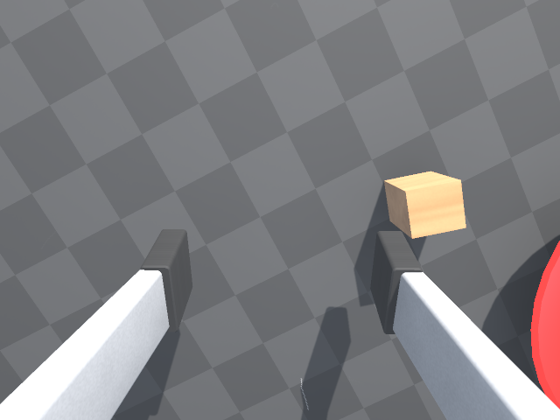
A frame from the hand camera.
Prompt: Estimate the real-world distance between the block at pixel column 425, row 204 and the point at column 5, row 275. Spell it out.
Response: One hundred seventy-nine millimetres.

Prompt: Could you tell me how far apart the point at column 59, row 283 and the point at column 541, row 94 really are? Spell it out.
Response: Two hundred twenty-two millimetres.

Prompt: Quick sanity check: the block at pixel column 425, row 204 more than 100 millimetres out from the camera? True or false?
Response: True.

